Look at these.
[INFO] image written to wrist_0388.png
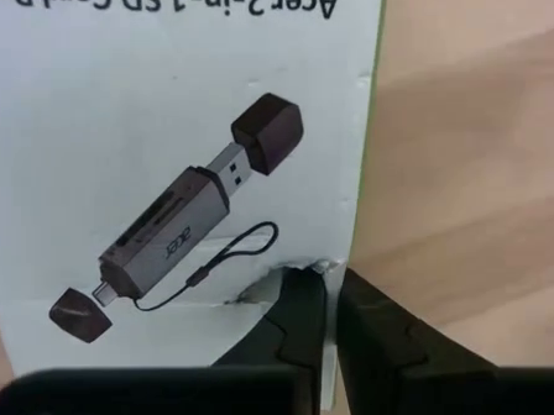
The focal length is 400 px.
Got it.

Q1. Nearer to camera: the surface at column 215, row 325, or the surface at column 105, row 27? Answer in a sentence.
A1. Looking at the surface at column 215, row 325 and the surface at column 105, row 27, the camera sits closer to the surface at column 105, row 27.

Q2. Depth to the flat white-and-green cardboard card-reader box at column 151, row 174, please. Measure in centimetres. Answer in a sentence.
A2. The range from the camera to the flat white-and-green cardboard card-reader box at column 151, row 174 is 7.6 centimetres.

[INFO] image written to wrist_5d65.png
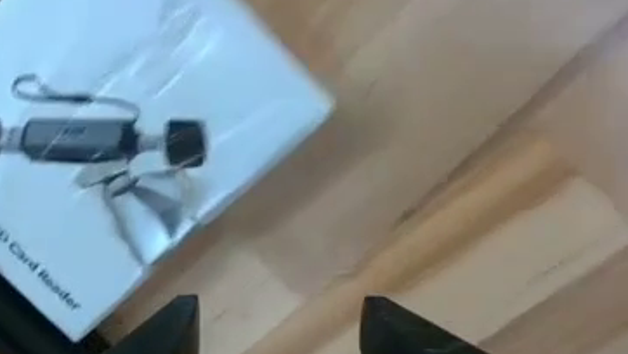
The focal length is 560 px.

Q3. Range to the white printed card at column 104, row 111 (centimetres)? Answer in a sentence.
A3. In camera coordinates, the white printed card at column 104, row 111 has a depth of 14.7 centimetres.

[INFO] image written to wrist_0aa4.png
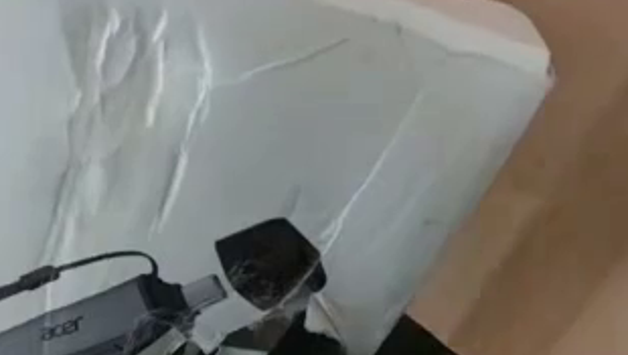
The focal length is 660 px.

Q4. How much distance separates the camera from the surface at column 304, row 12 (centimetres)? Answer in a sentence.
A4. The depth of the surface at column 304, row 12 is 6.7 centimetres.

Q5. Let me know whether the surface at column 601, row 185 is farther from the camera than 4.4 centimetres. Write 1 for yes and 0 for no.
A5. 1

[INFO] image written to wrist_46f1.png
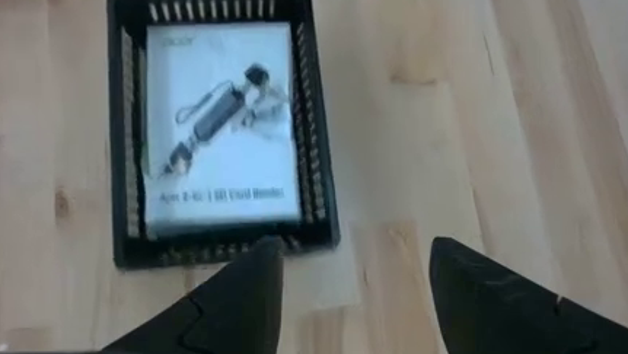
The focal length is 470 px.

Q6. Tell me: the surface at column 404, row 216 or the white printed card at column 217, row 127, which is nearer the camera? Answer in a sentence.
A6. Measured from the camera, the closer of the surface at column 404, row 216 and the white printed card at column 217, row 127 is the white printed card at column 217, row 127.

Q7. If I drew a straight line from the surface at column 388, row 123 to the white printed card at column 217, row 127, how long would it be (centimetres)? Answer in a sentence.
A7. From the surface at column 388, row 123 to the white printed card at column 217, row 127 it is 11.6 centimetres.

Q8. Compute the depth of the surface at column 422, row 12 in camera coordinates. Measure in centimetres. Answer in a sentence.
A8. In camera coordinates, the surface at column 422, row 12 has a depth of 33.6 centimetres.

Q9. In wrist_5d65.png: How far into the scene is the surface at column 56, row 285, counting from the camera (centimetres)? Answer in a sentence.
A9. Looking through the camera, the surface at column 56, row 285 is about 16.5 centimetres away.

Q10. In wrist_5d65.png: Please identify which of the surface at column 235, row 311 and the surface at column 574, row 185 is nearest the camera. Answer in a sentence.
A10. Between the surface at column 235, row 311 and the surface at column 574, row 185, the lens is nearest to the surface at column 574, row 185.

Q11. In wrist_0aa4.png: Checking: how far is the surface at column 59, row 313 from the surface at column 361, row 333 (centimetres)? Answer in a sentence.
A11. The surface at column 59, row 313 and the surface at column 361, row 333 sit about 4.5 centimetres from each other.

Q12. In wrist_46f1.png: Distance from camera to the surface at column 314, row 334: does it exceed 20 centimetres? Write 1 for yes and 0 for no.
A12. 1

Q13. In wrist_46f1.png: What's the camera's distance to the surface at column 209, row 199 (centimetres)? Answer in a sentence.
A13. The surface at column 209, row 199 lies at roughly 25.4 centimetres from the camera.

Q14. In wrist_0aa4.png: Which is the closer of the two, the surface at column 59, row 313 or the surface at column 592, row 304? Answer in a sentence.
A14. Of the surface at column 59, row 313 and the surface at column 592, row 304, the camera is closer to the surface at column 59, row 313.

